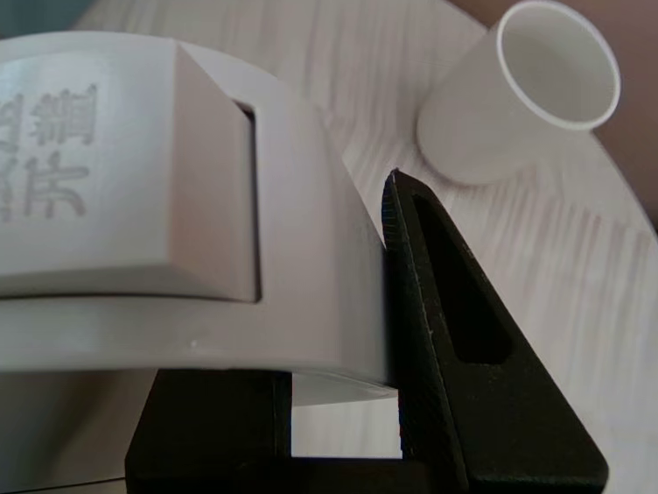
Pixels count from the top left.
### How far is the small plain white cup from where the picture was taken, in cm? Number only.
32.1

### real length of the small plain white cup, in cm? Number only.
11.4

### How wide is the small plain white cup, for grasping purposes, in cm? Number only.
6.9

